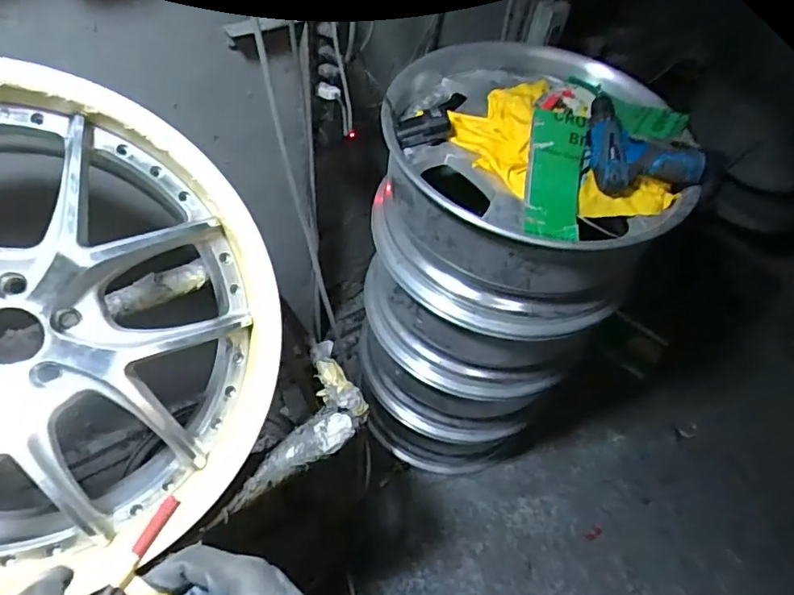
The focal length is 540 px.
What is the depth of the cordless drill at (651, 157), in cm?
86.7
